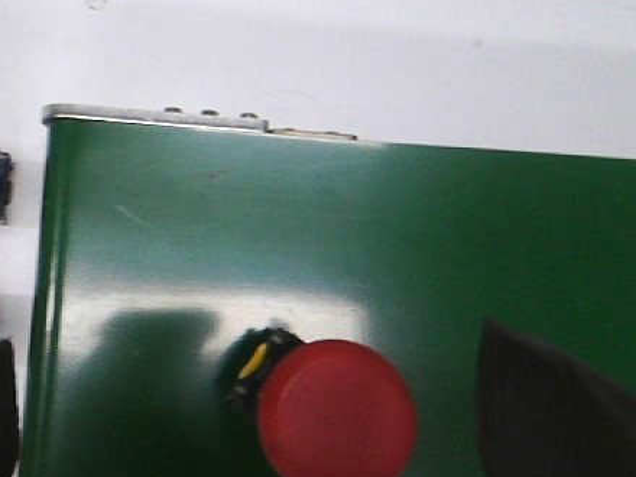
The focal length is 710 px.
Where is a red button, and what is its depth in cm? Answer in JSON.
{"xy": [337, 414], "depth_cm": 17.4}
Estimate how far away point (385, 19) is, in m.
0.34
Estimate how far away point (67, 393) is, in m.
0.23
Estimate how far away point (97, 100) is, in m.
0.32
